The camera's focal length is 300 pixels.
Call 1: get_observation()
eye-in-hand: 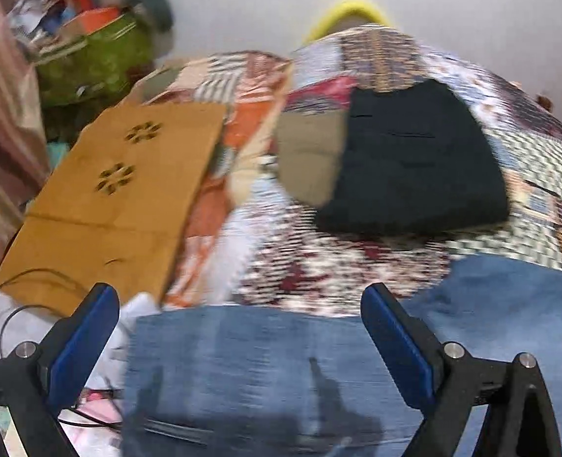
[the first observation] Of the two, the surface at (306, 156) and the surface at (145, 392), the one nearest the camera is the surface at (145, 392).
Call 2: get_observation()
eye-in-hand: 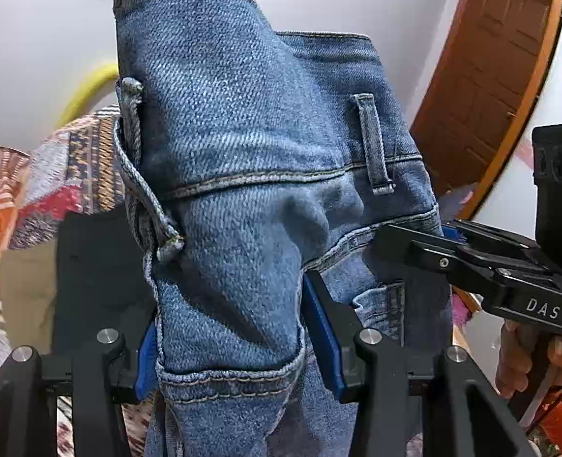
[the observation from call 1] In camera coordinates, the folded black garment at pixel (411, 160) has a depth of 33.4 cm.
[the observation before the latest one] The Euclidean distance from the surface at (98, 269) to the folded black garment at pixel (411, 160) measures 43.3 cm.
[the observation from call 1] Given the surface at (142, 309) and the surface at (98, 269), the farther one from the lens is the surface at (98, 269).
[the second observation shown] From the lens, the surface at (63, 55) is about 82.4 cm away.
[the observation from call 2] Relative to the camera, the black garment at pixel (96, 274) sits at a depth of 31.3 cm.
